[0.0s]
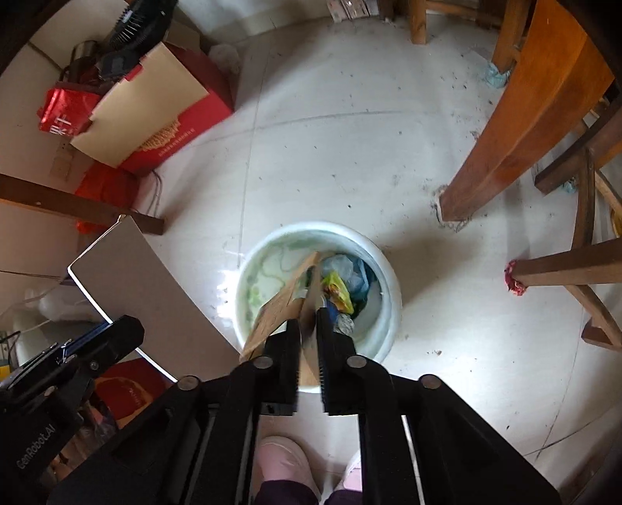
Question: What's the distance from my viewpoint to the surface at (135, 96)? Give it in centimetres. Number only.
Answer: 31

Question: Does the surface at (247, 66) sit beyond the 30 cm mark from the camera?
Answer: yes

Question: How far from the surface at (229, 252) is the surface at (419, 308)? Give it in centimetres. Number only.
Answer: 37

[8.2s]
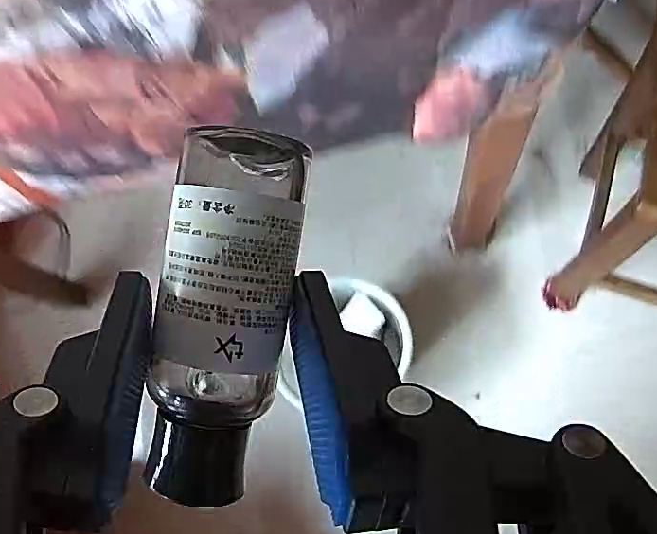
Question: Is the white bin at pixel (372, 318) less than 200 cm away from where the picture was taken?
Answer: yes

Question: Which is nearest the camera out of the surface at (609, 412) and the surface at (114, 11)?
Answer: surface at (114, 11)

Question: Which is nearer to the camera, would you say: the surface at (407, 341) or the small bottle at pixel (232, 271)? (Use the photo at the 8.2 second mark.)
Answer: small bottle at pixel (232, 271)

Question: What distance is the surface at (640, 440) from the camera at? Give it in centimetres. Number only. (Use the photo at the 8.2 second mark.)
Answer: 80

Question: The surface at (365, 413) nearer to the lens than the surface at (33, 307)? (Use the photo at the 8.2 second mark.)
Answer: yes

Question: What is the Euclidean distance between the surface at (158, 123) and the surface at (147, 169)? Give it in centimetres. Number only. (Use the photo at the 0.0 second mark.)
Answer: 19

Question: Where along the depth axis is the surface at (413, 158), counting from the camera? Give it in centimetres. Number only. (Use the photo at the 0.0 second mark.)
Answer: 38

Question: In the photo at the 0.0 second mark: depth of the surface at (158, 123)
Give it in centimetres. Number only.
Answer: 41

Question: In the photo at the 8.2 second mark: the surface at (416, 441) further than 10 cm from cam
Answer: no

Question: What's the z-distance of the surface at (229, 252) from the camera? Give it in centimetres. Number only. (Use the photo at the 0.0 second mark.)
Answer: 47

